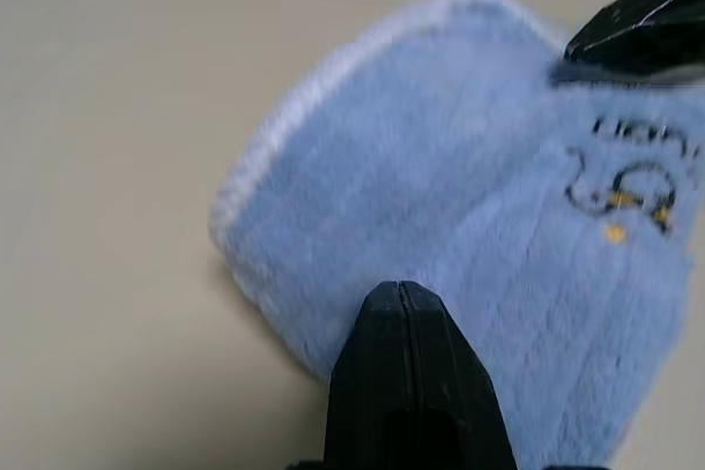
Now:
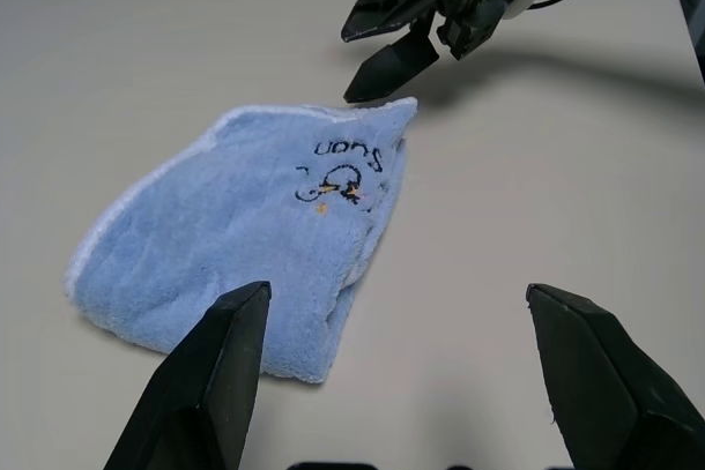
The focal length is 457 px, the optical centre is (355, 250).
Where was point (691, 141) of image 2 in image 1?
out of view
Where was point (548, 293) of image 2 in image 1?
on the gripper
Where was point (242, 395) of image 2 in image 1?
on the gripper
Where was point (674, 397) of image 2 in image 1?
on the gripper
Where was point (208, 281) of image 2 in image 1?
hidden
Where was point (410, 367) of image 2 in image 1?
out of view
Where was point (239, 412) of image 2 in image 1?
on the gripper
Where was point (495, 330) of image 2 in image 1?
out of view
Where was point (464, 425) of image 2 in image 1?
out of view
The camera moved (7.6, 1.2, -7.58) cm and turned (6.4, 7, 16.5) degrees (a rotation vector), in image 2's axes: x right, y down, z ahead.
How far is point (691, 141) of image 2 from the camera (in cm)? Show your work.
In image 1: out of view, so can't triangulate
Depth ≈ 29.1 cm
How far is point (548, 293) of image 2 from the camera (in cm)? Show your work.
In image 1: it moves with the camera, so can't triangulate
Depth ≈ 10.9 cm
